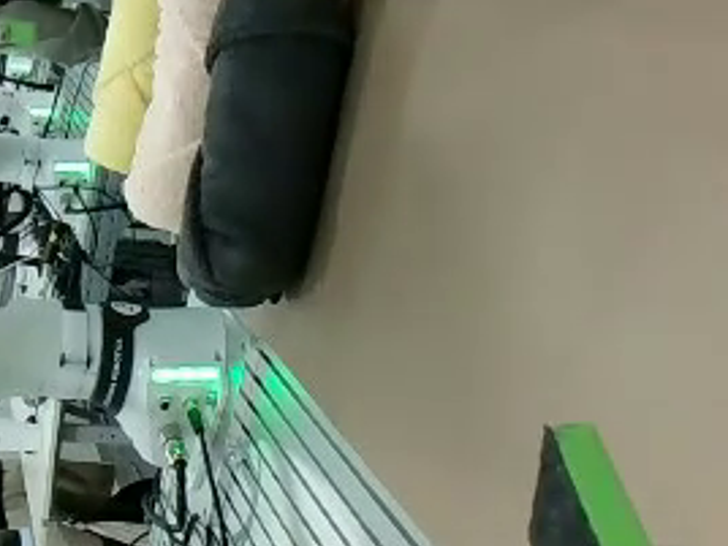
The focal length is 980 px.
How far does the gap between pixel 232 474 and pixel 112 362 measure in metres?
0.192

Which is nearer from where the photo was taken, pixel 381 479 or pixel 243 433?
pixel 381 479

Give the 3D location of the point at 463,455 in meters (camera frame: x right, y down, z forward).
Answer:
(0.043, 0.078, 0.414)

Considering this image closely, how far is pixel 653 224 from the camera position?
0.325 metres

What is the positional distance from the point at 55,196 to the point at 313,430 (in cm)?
164.1

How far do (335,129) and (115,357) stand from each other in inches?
24.96

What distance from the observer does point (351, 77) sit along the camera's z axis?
0.559m

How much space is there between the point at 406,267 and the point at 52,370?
718 mm

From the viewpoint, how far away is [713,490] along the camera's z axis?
0.287m

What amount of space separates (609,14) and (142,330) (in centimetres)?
81.5

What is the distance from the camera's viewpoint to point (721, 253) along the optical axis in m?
0.295

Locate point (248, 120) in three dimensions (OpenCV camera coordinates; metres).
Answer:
(-0.064, -0.084, 0.540)

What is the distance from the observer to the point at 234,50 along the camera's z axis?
0.534m

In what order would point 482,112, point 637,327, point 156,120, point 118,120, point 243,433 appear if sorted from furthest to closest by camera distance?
point 243,433 → point 118,120 → point 156,120 → point 482,112 → point 637,327

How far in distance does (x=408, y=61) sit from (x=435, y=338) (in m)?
0.147

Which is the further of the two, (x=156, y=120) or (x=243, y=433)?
(x=243, y=433)

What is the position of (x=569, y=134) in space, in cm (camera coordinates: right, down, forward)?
(7.9, -5.2, 37.1)

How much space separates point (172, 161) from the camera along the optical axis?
701mm

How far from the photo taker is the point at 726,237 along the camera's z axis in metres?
0.294

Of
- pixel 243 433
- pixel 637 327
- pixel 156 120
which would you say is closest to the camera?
pixel 637 327

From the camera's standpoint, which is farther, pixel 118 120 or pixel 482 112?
pixel 118 120

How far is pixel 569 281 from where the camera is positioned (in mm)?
363

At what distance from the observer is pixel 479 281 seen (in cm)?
41.9
